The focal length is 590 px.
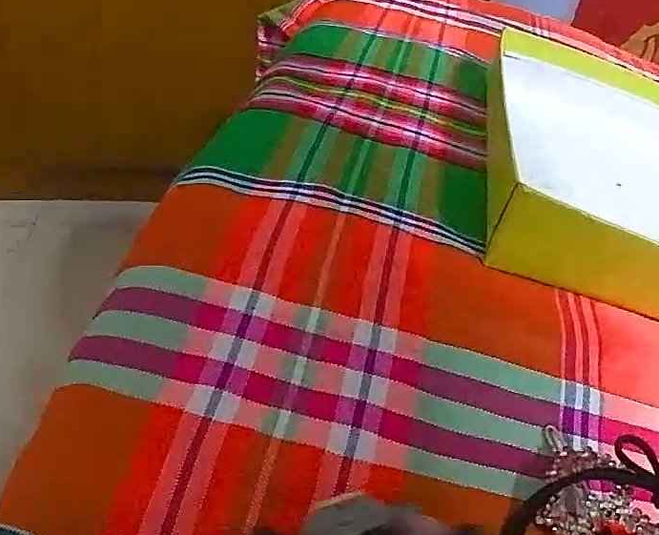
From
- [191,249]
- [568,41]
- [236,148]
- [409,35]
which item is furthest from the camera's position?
[568,41]

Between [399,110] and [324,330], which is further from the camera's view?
[399,110]

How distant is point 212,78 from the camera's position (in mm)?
759

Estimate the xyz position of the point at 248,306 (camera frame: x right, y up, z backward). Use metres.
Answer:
(-0.023, -0.011, -0.165)

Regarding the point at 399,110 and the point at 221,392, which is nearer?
the point at 221,392

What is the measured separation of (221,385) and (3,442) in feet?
2.073

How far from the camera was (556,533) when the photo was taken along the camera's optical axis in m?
0.126

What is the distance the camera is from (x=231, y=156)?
0.213 m

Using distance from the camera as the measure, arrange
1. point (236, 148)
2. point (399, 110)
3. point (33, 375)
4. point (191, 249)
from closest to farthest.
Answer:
1. point (191, 249)
2. point (236, 148)
3. point (399, 110)
4. point (33, 375)

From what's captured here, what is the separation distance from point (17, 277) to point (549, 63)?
0.783m

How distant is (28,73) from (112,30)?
0.480ft

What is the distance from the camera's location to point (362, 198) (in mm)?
206

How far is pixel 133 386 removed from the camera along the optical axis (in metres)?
0.144

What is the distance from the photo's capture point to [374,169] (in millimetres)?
219

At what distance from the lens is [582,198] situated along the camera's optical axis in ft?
0.749

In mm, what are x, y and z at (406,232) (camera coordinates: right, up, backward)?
(26, 12, -196)

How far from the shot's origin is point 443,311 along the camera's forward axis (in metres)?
0.175

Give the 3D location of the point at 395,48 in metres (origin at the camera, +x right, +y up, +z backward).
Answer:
(0.033, 0.120, -0.302)

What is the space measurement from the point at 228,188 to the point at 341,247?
4.6 cm

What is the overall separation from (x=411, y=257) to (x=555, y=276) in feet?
0.161

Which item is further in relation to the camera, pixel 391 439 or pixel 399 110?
pixel 399 110

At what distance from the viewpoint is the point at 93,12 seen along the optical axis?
66.7 centimetres

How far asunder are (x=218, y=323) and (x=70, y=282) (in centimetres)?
72.9
